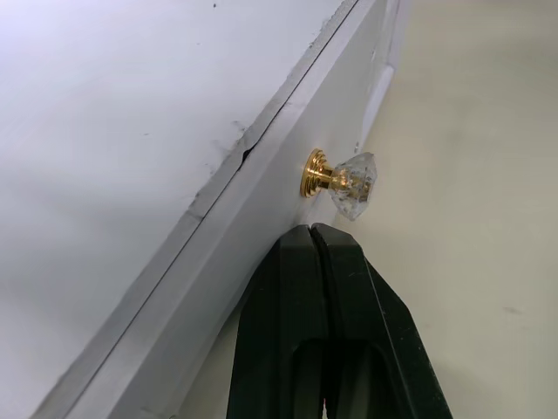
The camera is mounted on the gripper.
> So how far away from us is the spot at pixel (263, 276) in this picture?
around 76 mm
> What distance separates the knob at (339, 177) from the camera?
around 90 mm
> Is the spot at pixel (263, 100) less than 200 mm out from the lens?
yes
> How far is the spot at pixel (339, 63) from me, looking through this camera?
around 87 mm
